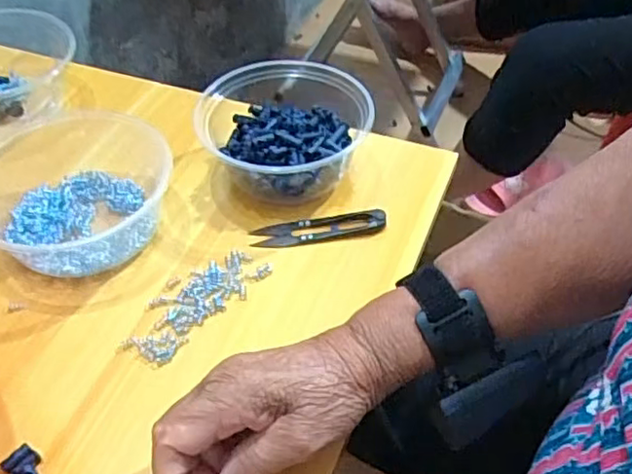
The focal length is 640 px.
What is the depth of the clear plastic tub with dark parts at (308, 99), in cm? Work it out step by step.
Edges: (194, 124), (373, 124)
Real size: about 14.3 cm
Apparent size = 373 - 194 = 179 px
Depth = focal length * real size / apparent size = 640 * 14.3 / 179 = 51.1 cm
